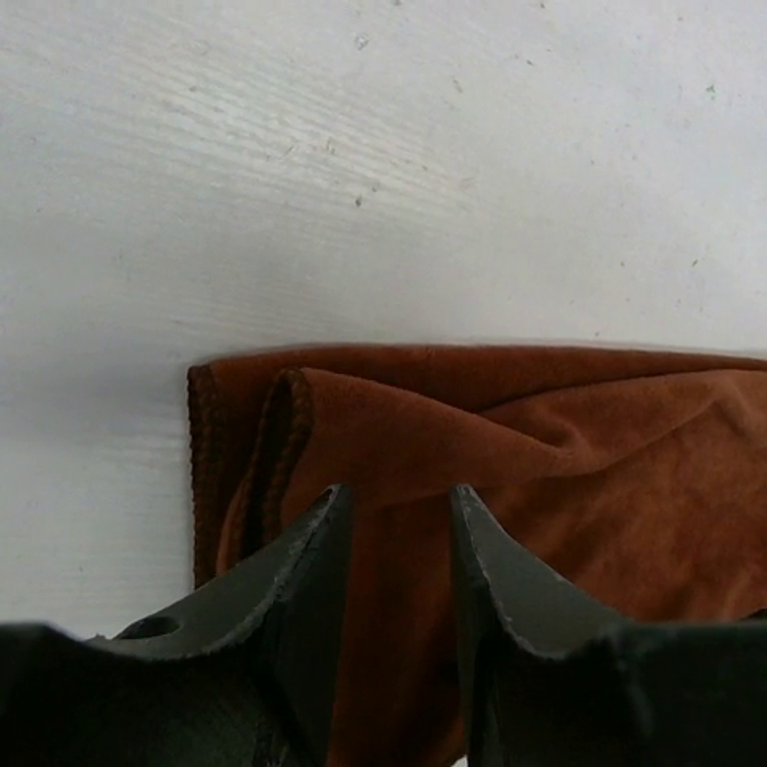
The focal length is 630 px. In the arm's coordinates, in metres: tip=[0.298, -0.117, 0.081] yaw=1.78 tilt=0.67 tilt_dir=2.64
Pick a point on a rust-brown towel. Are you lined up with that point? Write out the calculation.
Rust-brown towel: pixel (657, 475)
Where the gripper would land if lowered straight down: (342, 430)
Error right in the picture ≈ 0.156 m
Error up in the picture ≈ -0.060 m
Picture right, in the arm's axes = (cos(yaw), sin(yaw)) = (cos(1.78), sin(1.78)) = (-0.208, 0.978)
Picture up, in the arm's axes = (-sin(yaw), cos(yaw)) = (-0.978, -0.208)
Move = error right × picture right + error up × picture up = 0.156 × (-0.208, 0.978) + (-0.060) × (-0.978, -0.208) = (0.026, 0.165) m
Target = tip + move = (0.298, -0.117) + (0.026, 0.165) = (0.324, 0.048) m
Length of the move = √(0.026² + 0.165²) = 0.167 m
Lined up (within 0.02 m)? 0.167 ≥ 0.02, so no
